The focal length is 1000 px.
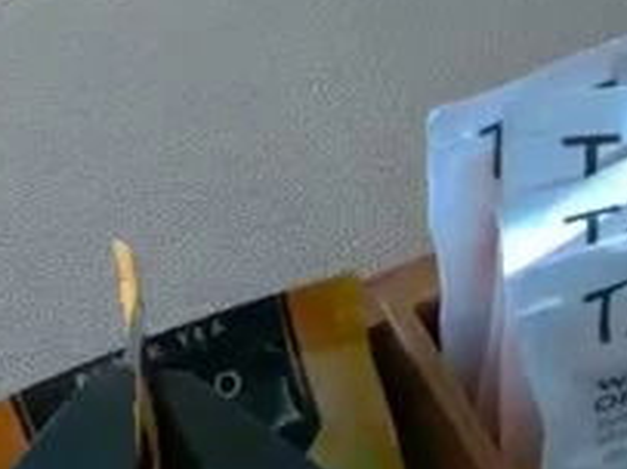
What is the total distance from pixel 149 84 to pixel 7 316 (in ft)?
0.22

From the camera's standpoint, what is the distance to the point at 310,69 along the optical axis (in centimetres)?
24.5

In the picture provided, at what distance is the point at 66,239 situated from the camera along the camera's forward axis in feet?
0.72

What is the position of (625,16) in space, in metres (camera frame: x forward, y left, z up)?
(0.259, -0.070, 0.051)

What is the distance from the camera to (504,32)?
0.25 meters

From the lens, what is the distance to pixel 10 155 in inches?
8.94

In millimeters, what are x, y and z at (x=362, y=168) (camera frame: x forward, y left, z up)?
(234, -10, 15)

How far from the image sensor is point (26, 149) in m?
0.23

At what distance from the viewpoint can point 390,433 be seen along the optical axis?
6.31 inches

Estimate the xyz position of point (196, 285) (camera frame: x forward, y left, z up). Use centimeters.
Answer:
(21.7, 2.6, -1.1)

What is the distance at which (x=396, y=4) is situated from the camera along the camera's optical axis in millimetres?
255

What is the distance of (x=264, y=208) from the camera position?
227mm

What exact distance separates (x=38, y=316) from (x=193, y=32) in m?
0.08

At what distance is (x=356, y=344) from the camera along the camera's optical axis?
0.16 m
